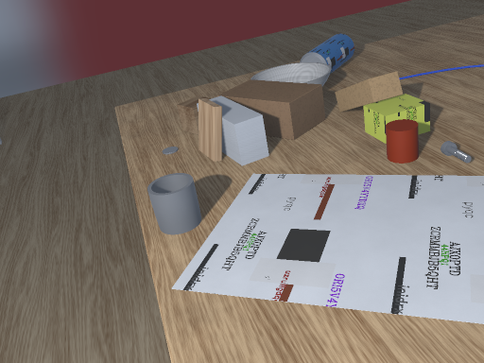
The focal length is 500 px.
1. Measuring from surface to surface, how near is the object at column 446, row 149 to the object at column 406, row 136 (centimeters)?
2.3
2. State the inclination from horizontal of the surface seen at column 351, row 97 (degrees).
90
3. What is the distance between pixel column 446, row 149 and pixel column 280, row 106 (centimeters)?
21.2
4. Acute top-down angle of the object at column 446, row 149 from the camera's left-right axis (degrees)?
76
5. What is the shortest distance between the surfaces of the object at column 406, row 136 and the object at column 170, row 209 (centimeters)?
21.9
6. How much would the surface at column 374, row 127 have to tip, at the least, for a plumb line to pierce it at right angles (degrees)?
90
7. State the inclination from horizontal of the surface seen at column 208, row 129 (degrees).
78
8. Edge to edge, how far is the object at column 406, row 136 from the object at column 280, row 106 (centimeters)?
13.2
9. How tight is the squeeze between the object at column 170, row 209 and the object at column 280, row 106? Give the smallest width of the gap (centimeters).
19.3
